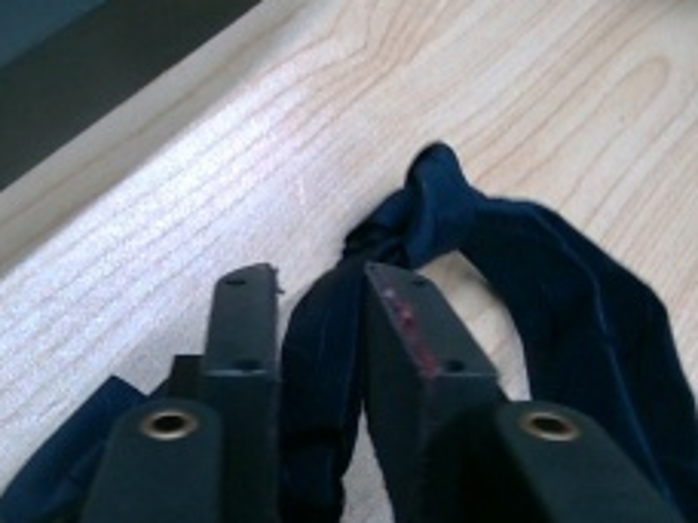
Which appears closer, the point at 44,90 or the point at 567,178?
the point at 44,90

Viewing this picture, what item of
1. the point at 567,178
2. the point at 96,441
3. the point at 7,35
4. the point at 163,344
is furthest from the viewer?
the point at 567,178

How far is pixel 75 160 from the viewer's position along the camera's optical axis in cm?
12.7

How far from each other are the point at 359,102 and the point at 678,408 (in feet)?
0.287

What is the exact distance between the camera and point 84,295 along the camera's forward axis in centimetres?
11.5

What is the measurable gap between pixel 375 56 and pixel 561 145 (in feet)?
0.157

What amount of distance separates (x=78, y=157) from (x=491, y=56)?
103 mm

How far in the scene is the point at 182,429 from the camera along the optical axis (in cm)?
6.7

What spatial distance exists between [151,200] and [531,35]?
4.29 inches

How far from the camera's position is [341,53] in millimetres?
159

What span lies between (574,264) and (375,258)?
35 millimetres

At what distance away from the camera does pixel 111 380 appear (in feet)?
0.354

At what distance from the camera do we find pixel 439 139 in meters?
0.154

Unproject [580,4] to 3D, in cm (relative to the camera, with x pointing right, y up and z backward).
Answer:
(6.1, 6.9, -19.0)

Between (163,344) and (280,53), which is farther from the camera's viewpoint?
(280,53)

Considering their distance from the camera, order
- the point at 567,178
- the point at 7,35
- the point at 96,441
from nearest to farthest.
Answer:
the point at 96,441, the point at 7,35, the point at 567,178

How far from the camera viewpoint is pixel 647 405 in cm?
11.3

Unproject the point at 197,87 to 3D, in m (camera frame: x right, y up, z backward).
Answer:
(-0.034, 0.038, -0.144)

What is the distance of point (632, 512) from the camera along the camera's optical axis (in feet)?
0.194

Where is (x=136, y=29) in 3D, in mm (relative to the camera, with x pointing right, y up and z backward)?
(-40, 44, -123)

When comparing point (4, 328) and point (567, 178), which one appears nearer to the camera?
point (4, 328)

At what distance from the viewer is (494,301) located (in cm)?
12.8

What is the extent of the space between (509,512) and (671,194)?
0.396 feet
